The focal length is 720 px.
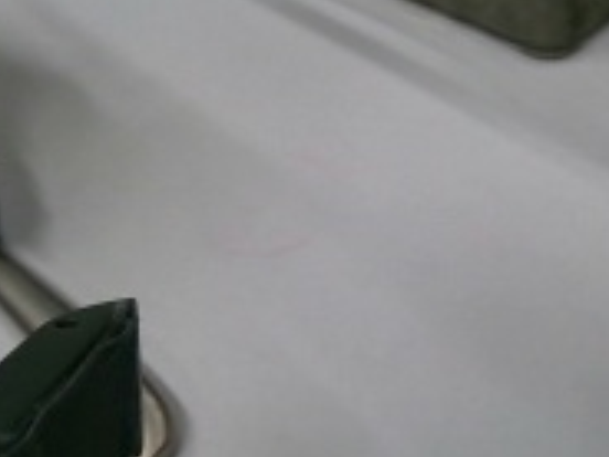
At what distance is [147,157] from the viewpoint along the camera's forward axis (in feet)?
0.748

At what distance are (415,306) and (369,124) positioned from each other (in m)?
0.069

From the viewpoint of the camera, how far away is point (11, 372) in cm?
7.3

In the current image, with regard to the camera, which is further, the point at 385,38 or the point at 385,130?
the point at 385,38

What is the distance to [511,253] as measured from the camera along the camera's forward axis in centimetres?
17.3

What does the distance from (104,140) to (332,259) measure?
9.7 centimetres

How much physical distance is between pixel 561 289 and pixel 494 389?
0.030 meters

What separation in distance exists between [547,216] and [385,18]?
105 millimetres

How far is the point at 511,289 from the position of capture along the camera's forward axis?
0.166 metres

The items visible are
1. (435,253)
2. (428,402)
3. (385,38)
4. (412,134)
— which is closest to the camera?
(428,402)

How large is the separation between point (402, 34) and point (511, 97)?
0.050 meters

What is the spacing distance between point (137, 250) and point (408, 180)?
0.077 metres

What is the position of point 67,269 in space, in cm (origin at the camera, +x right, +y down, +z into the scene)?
(-6.5, 1.2, 20.2)

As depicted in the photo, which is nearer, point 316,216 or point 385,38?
point 316,216

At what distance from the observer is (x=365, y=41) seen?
0.803ft

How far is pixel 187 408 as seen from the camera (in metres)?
0.164

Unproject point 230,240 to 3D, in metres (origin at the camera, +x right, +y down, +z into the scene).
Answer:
(-0.020, 0.003, 0.196)

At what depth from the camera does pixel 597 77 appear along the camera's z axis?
0.686ft

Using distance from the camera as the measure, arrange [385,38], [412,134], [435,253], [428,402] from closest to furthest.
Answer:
[428,402] < [435,253] < [412,134] < [385,38]

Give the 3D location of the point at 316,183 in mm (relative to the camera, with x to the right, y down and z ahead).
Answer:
(4, -12, 204)

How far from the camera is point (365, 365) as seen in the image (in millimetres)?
161

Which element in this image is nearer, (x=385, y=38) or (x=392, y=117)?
(x=392, y=117)

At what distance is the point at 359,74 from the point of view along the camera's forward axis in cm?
23.4
